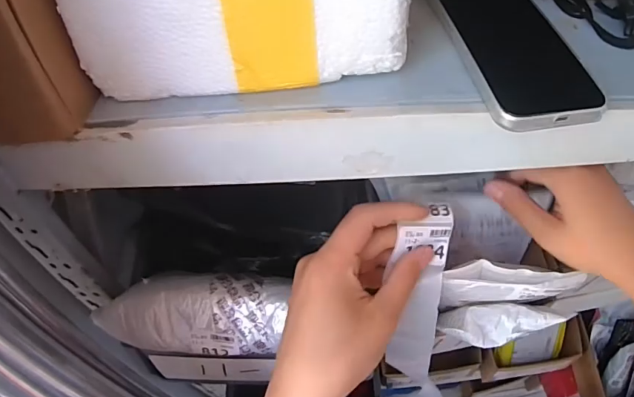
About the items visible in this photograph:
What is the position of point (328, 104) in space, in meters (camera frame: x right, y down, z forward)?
(0.006, -0.050, 0.242)

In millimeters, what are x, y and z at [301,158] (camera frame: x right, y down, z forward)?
(-9, -22, 255)

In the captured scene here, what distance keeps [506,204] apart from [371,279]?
0.112 m

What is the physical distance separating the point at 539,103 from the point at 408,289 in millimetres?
142

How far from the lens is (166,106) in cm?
25.0

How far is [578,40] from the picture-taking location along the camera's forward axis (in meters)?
0.264

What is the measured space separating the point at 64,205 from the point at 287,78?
30.2cm

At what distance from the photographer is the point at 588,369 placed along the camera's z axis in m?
0.599

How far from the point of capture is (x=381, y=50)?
0.745 feet

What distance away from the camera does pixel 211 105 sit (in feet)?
0.815

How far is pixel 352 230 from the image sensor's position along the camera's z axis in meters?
0.269

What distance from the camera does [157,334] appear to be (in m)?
0.345

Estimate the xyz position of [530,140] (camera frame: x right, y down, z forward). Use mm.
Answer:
(126, -33, 248)

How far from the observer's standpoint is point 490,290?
30.2 centimetres

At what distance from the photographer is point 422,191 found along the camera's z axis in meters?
0.383
